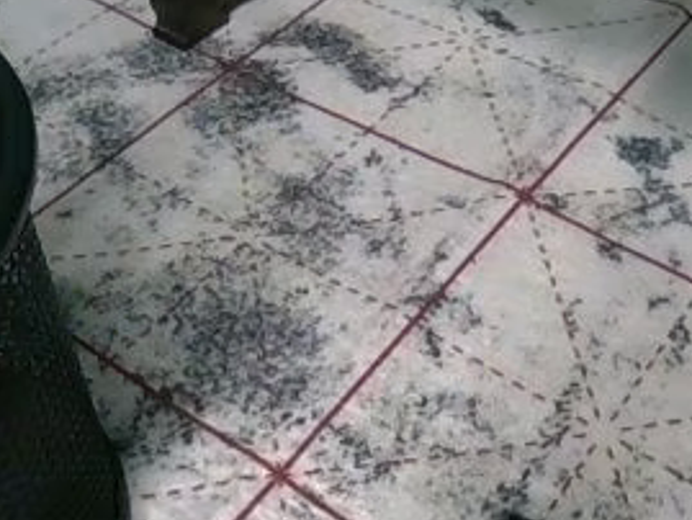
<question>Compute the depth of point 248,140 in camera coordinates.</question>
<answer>~11 inches</answer>
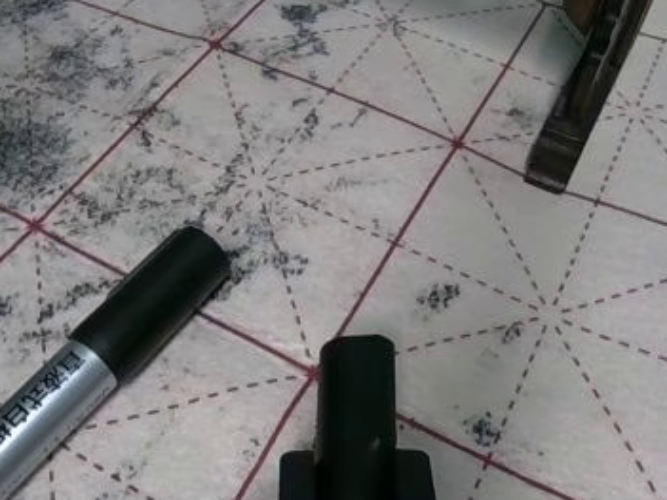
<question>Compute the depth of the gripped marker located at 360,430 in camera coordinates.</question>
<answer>~6 inches</answer>
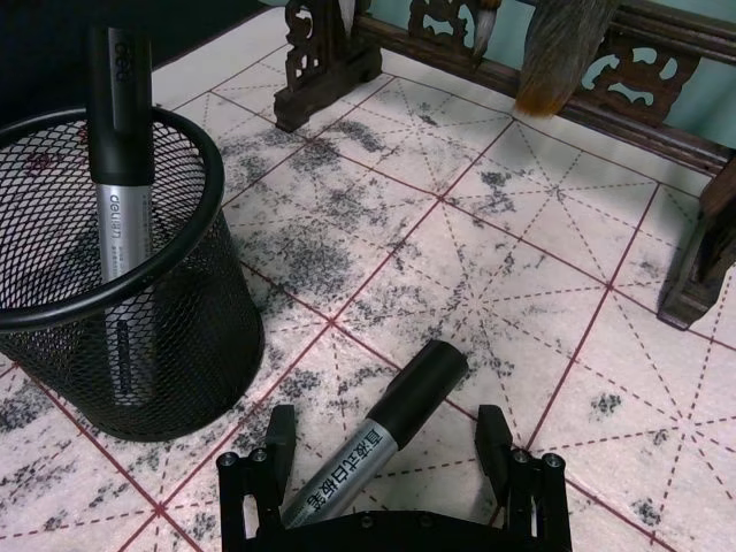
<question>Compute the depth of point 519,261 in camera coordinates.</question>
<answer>~9 inches</answer>
